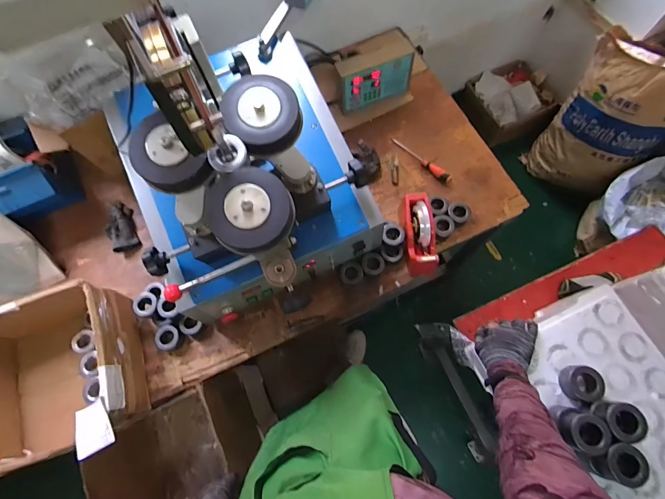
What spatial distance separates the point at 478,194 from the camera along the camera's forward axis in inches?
37.92

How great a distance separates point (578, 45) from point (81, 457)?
2060 mm

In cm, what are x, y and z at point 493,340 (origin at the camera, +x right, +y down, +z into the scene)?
(31.0, 17.5, 65.5)

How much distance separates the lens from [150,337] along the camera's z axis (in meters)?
0.884

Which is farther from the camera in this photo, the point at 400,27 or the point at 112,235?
the point at 400,27

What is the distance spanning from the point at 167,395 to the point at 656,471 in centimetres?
99.3

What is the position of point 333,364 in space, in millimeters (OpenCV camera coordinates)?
(3, 453, 1352)

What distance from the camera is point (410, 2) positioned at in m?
1.132

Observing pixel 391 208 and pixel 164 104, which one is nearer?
pixel 164 104

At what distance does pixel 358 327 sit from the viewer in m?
1.541

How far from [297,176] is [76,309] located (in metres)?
0.742

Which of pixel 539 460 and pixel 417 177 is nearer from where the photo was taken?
pixel 539 460

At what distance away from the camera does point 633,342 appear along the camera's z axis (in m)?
0.655

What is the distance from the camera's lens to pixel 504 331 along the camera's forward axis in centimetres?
65.3

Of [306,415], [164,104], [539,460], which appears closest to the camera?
[539,460]

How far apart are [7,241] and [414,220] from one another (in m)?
1.029

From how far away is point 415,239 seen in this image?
871 millimetres

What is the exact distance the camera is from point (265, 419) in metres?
1.359

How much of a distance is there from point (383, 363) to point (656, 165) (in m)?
1.251

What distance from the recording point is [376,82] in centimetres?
100.1

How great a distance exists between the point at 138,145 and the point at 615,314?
3.059 feet

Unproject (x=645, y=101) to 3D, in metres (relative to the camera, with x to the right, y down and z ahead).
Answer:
(1.041, -0.491, 1.137)

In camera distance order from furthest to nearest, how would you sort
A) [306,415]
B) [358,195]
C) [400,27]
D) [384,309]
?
1. [384,309]
2. [400,27]
3. [306,415]
4. [358,195]
